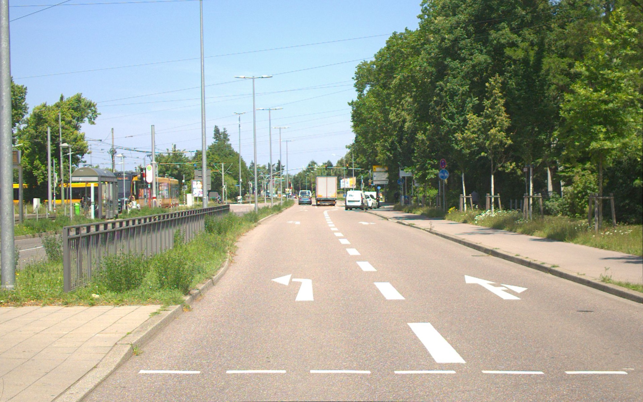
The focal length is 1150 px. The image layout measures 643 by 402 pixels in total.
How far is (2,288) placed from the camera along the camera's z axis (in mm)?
15868

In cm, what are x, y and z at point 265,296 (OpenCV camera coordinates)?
(-79, 144, 1675)

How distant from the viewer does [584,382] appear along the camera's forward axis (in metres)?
9.27

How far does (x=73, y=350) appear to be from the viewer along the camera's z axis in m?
10.3

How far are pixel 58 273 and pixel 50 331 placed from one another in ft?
22.0

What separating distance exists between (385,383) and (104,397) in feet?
7.32

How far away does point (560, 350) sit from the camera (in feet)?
36.0

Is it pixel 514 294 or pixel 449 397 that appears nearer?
pixel 449 397

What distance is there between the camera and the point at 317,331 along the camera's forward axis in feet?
40.8

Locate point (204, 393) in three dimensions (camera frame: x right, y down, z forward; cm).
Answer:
(-87, 149, 873)

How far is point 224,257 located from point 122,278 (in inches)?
312

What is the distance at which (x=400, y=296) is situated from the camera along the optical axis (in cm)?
1669

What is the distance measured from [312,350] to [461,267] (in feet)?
40.8

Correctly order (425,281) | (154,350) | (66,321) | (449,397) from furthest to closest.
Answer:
(425,281)
(66,321)
(154,350)
(449,397)

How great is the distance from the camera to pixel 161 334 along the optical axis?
11.8 meters

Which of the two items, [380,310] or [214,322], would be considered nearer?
[214,322]

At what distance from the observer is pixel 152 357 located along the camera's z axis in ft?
34.5

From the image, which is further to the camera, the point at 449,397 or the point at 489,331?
the point at 489,331

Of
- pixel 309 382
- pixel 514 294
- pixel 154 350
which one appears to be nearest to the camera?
pixel 309 382

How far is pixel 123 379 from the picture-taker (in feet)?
30.4

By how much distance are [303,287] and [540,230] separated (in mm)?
19830

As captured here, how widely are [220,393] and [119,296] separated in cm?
621

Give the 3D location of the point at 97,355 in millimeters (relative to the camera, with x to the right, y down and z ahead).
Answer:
(-1948, 1389, 10102)
